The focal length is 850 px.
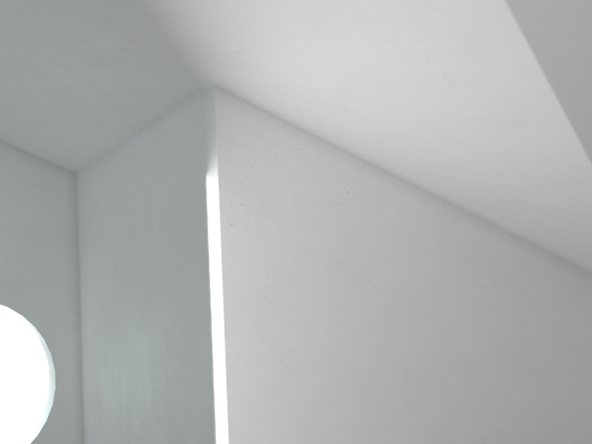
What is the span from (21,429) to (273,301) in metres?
6.98

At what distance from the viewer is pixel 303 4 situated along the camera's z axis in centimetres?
297

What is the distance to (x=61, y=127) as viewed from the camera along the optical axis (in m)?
5.67

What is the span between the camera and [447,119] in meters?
3.51

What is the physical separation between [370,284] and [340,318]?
0.80ft

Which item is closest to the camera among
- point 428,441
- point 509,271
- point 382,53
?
point 382,53

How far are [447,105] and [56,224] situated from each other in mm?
4380

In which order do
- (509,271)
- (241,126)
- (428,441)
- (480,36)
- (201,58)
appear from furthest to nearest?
(509,271) > (428,441) > (241,126) > (201,58) > (480,36)

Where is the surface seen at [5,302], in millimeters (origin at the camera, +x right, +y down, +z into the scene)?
(-2322, 644, 6672)

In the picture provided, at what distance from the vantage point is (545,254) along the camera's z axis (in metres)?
4.75

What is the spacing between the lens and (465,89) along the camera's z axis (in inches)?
126

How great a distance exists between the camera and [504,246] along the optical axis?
15.2 ft

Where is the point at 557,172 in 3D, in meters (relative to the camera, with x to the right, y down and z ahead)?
(1.10, -0.21, 3.66)

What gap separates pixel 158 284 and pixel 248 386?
115cm

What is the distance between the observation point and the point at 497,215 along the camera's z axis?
4455mm

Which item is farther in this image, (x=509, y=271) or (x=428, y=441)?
(x=509, y=271)

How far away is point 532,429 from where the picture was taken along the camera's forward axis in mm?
4626

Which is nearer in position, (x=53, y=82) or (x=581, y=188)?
(x=581, y=188)

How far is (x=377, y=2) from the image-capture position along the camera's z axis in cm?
280

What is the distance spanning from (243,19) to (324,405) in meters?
1.90

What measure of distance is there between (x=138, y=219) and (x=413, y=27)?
279 cm

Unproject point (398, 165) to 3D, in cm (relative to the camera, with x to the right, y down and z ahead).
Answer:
(50, -28, 422)

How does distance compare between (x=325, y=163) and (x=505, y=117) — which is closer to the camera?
(x=505, y=117)
